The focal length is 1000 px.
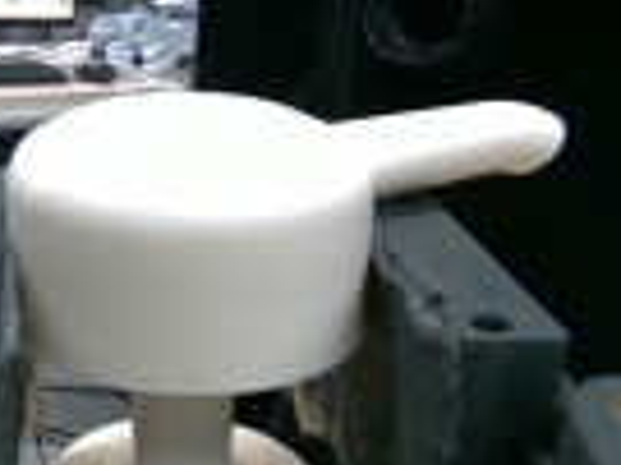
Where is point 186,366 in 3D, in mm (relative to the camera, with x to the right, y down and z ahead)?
(-10, 11, 79)

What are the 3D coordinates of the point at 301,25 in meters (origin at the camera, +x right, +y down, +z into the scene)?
(-0.016, -0.271, 1.321)

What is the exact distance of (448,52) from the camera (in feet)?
3.99

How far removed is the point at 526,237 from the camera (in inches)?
50.27

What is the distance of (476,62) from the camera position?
4.009 ft

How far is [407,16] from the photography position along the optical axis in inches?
49.58

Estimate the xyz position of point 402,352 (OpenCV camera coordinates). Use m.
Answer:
(0.007, 0.010, 0.087)

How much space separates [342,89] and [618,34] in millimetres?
325

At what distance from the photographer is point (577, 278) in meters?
1.24

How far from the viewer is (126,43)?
6.166 feet

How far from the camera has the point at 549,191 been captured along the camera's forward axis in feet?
4.09

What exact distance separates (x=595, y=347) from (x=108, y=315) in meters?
1.22

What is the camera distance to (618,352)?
4.025ft

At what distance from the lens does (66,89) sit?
5.285ft
